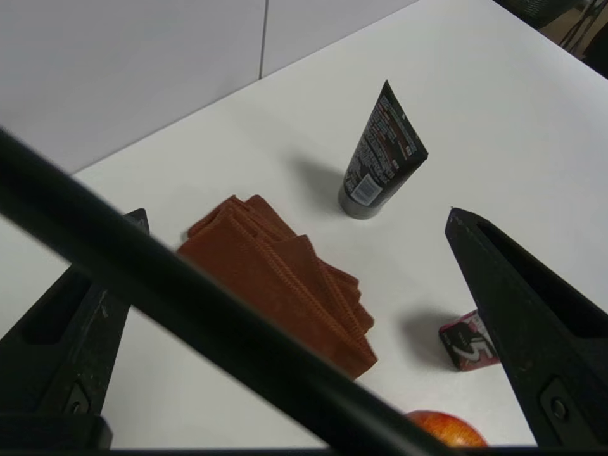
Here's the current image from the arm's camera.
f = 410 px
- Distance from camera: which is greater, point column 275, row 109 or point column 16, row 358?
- Point column 275, row 109.
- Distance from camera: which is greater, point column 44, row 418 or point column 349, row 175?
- Point column 349, row 175.
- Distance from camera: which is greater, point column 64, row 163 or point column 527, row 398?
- Point column 64, row 163.
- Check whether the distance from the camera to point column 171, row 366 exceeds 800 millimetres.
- No.
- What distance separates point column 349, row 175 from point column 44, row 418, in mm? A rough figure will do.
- About 359 millimetres.
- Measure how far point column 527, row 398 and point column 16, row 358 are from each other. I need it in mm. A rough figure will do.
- About 102 millimetres.
